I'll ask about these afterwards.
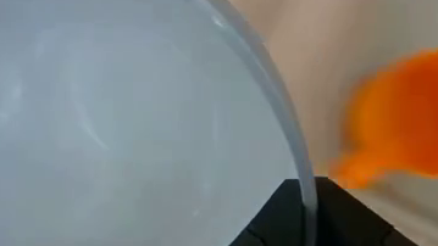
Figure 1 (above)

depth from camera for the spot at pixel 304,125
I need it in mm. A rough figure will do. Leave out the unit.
342
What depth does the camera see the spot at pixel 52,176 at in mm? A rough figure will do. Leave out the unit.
148
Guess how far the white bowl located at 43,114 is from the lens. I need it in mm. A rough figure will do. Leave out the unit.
143
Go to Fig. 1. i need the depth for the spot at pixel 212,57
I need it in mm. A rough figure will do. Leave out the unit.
115
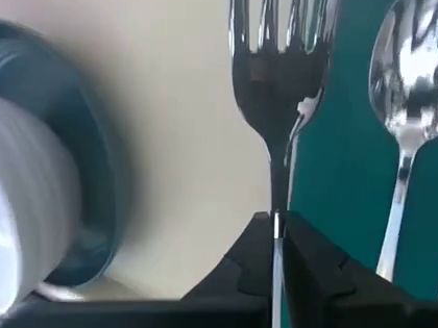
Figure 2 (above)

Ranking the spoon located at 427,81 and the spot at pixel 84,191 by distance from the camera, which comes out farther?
spot at pixel 84,191
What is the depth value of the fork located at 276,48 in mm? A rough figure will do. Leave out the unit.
91
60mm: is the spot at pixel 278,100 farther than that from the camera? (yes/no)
Yes
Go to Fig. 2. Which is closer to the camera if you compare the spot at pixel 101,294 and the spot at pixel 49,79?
spot at pixel 49,79
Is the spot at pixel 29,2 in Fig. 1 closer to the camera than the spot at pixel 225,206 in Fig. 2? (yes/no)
Yes
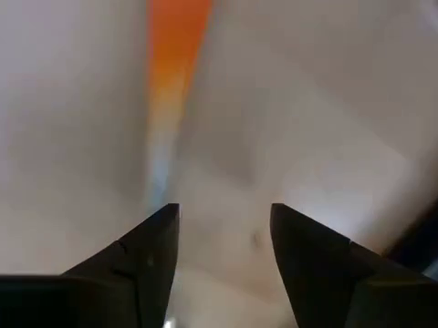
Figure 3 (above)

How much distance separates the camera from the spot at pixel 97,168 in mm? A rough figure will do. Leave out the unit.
101
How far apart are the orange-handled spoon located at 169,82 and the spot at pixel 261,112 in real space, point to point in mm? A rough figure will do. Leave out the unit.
33
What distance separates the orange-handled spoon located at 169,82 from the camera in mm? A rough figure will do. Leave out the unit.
94
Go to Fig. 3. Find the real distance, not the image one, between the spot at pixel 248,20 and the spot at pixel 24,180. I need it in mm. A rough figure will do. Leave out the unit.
91
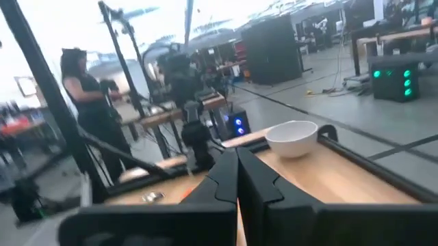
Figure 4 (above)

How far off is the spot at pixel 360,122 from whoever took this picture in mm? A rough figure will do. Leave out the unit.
2849
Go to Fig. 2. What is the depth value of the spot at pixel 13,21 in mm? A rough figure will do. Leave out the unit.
269
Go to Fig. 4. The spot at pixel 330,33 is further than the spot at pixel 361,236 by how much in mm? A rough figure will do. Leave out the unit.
4845
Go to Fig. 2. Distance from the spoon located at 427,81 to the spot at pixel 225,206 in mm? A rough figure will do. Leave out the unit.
128
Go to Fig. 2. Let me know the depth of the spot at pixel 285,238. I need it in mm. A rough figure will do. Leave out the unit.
91
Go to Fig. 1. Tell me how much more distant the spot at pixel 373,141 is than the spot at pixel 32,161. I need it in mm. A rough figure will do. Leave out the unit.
130
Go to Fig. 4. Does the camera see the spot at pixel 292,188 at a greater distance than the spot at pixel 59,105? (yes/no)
No
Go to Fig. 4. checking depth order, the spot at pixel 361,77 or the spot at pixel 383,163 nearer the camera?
spot at pixel 383,163
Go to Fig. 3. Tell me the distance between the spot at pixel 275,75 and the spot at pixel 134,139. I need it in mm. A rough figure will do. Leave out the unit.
52
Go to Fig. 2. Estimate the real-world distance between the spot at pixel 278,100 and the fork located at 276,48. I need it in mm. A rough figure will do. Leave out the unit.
14
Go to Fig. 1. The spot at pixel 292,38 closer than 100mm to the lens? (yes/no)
No
